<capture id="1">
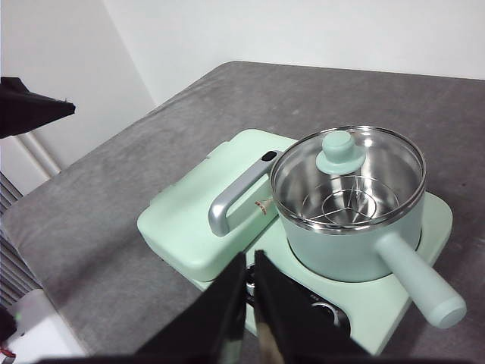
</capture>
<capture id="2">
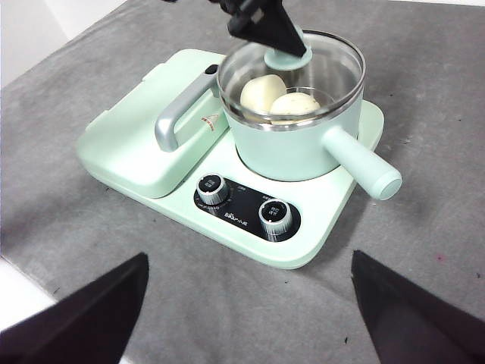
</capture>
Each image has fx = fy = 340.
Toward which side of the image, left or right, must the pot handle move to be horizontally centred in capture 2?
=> Left
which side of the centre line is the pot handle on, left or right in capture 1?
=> Right
